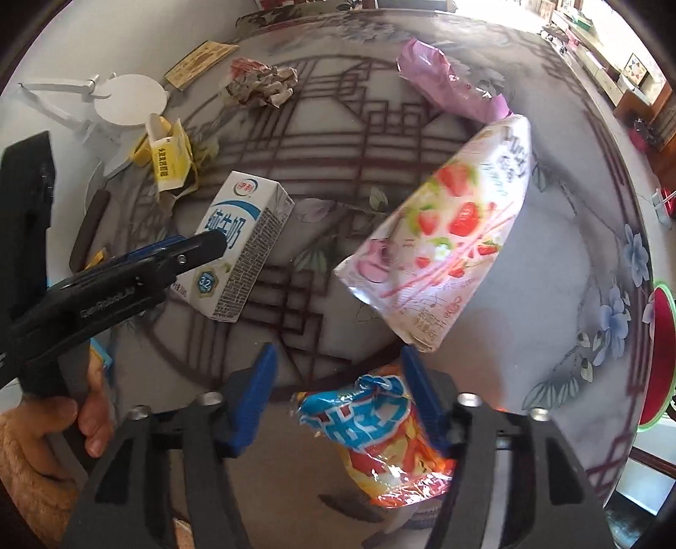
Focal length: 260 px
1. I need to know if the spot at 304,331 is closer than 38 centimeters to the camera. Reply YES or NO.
YES.
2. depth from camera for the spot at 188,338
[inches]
Approx. 8.3 inches.
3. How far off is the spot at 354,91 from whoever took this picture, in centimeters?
Approx. 23.2 centimeters.
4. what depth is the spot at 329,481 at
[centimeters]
Approx. 16.0 centimeters.
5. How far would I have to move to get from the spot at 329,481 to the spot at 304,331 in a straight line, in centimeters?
Approx. 12.4 centimeters.
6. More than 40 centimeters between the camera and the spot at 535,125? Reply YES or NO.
NO.
